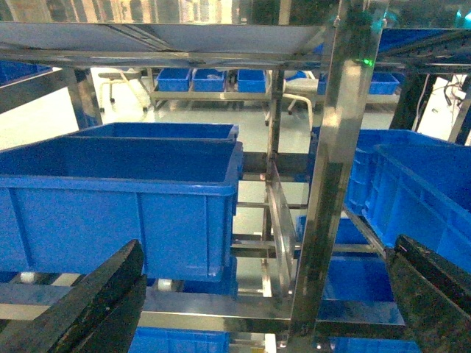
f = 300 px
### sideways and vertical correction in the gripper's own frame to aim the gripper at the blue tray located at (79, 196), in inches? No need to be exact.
left: 10; down: 7

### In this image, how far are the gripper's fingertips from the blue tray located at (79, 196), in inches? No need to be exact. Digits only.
17

